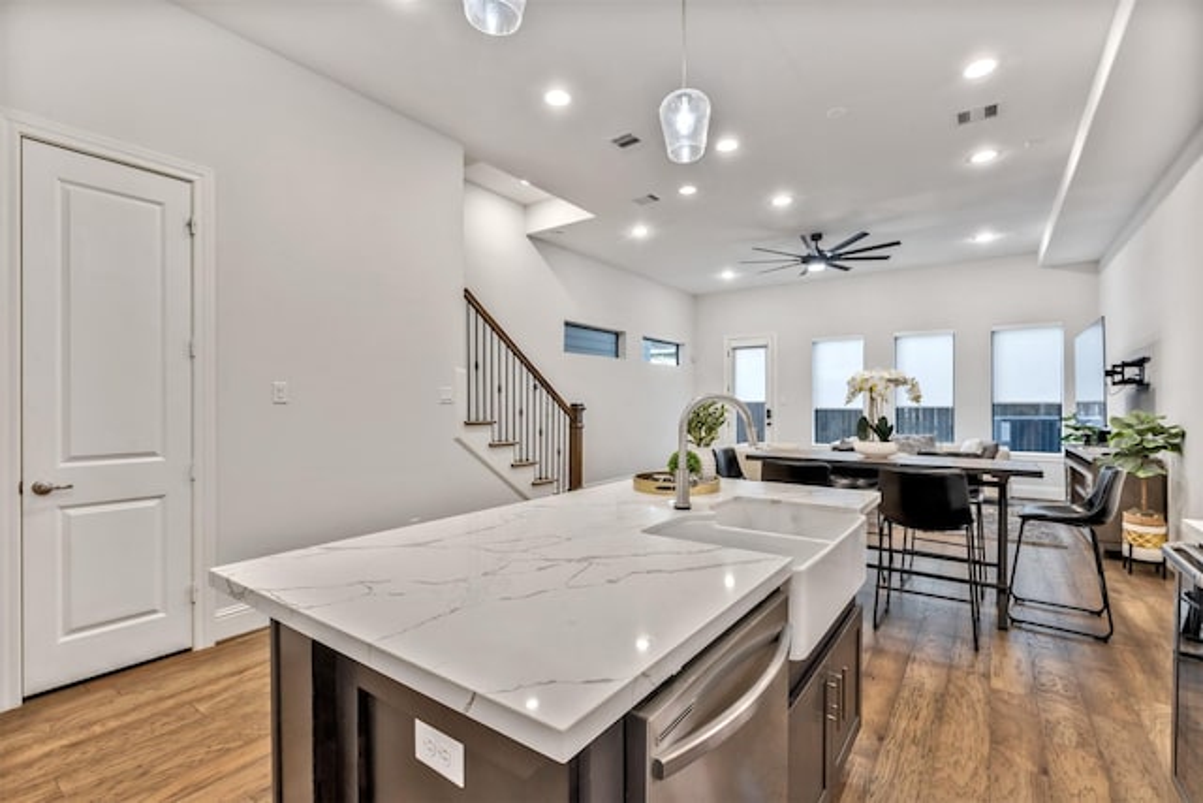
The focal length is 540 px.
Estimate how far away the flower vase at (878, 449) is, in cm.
359.6
